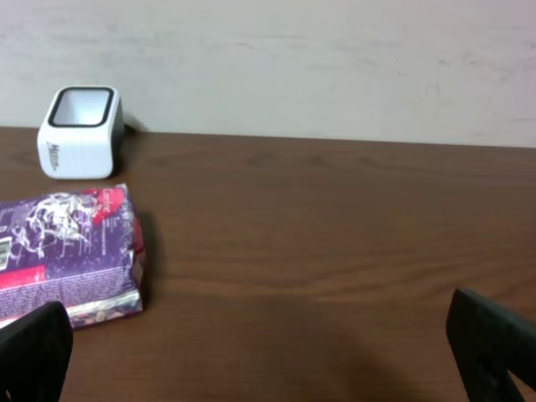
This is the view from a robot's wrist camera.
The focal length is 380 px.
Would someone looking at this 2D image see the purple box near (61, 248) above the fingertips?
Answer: yes
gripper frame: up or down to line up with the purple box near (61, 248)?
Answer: down
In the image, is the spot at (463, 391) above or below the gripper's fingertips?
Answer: below
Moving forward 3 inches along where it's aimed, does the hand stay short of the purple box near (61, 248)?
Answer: yes
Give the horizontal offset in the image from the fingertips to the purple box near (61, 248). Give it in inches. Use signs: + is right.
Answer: -5.5
